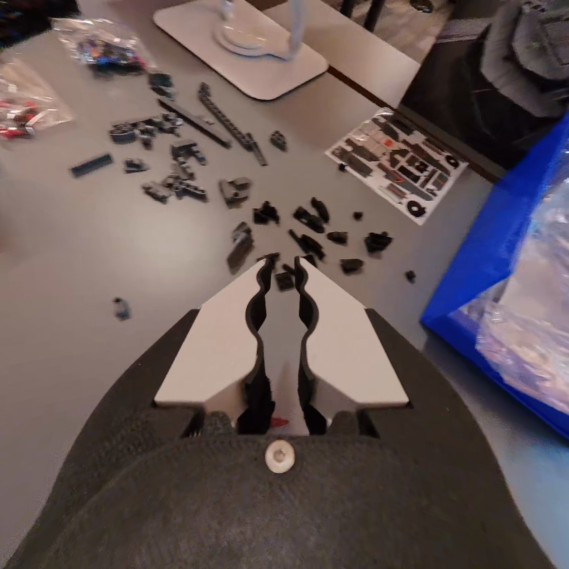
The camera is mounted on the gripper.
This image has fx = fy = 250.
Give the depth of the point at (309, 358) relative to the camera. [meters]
~0.075 m
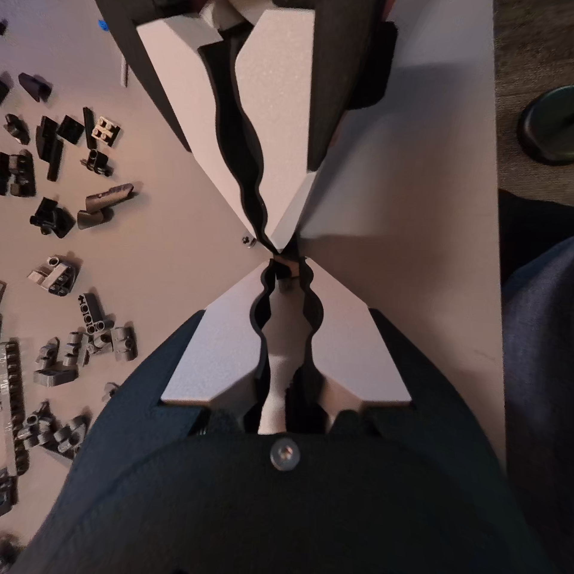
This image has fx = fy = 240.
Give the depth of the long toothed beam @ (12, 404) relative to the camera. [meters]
~0.185 m
